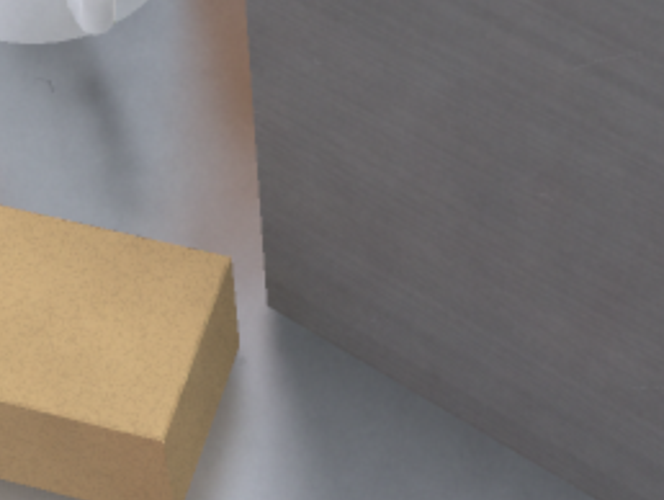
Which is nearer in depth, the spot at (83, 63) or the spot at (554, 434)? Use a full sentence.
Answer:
Comparing how far the spot at (83, 63) and the spot at (554, 434) are from the camera, the nearer is the spot at (554, 434).
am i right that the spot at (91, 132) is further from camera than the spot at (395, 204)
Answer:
Yes.
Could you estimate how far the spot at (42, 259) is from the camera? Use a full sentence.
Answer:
Along the camera's viewing axis, the spot at (42, 259) is 563 mm out.
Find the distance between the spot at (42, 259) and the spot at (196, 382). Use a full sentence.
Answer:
The direct distance between the spot at (42, 259) and the spot at (196, 382) works out to 53 mm.
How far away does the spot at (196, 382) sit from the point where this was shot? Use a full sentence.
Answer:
From where the picture was taken, the spot at (196, 382) is about 555 mm away.
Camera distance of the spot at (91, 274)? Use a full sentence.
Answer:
The camera sees the spot at (91, 274) at a depth of 560 mm.
